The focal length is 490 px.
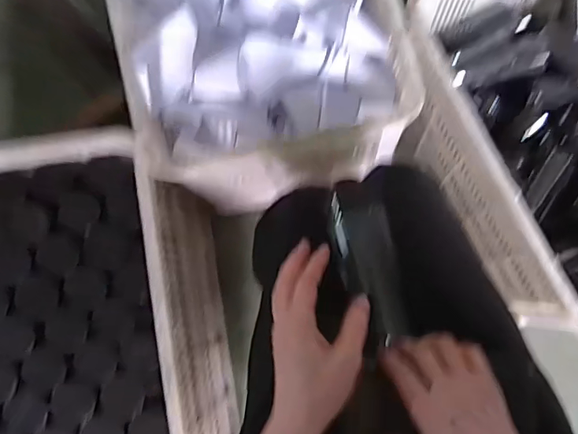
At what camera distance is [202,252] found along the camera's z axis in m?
0.98

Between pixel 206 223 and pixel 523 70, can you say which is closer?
pixel 523 70

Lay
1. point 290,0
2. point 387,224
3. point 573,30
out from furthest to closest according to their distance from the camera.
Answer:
point 573,30, point 290,0, point 387,224

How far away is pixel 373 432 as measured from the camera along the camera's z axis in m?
0.45

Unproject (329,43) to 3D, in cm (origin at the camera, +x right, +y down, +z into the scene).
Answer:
(7.2, -27.9, 81.0)

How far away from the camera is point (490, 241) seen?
85.9 cm

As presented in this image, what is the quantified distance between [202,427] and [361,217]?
1.700 ft

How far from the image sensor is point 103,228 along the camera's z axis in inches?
31.11

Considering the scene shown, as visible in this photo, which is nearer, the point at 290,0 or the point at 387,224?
the point at 387,224

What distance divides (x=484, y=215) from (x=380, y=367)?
48.6 cm

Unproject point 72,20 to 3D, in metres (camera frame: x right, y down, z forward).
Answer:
(-0.398, -0.365, 1.019)

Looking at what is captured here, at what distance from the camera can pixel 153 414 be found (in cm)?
73.9

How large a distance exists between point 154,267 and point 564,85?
860mm

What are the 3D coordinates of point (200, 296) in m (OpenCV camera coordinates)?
(-0.154, 0.148, 0.916)

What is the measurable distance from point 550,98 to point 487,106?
0.585 ft

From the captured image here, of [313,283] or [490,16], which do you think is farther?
[490,16]

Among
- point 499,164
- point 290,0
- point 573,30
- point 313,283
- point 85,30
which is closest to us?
point 313,283

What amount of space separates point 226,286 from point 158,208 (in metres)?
0.35

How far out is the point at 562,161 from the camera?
34.52 inches

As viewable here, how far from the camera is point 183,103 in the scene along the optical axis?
0.82 m

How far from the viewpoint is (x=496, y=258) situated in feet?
2.85

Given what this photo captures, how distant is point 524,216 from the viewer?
68.2 cm

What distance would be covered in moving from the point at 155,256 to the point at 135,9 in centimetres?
41.0
